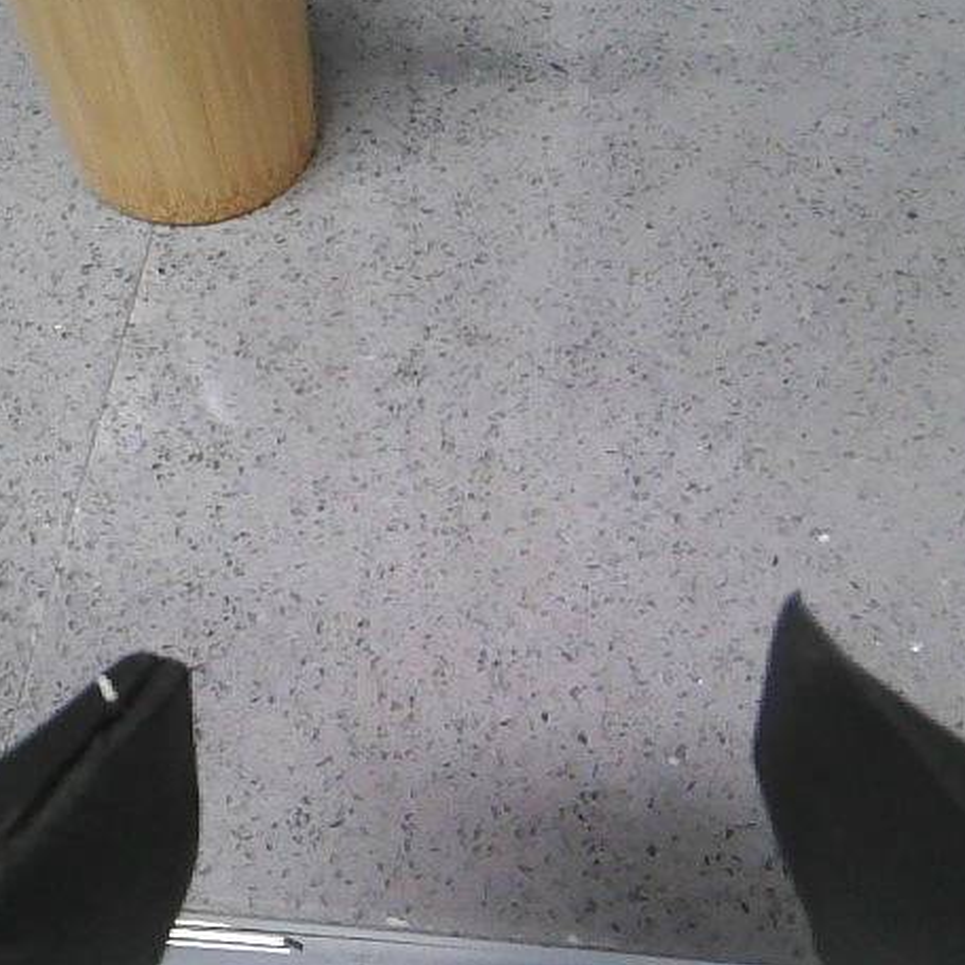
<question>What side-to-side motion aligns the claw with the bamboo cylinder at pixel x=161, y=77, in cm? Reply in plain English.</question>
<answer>8.1 centimeters left to line up with the bamboo cylinder at pixel x=161, y=77.</answer>
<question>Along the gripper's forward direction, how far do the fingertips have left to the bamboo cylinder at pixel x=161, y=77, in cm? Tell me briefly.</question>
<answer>19.6 centimeters in the pointing direction.</answer>
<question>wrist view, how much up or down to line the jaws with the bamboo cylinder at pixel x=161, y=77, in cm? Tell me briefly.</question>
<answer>Around 6.2 centimeters up, I think.</answer>
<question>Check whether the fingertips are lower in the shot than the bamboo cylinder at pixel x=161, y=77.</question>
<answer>Yes.</answer>
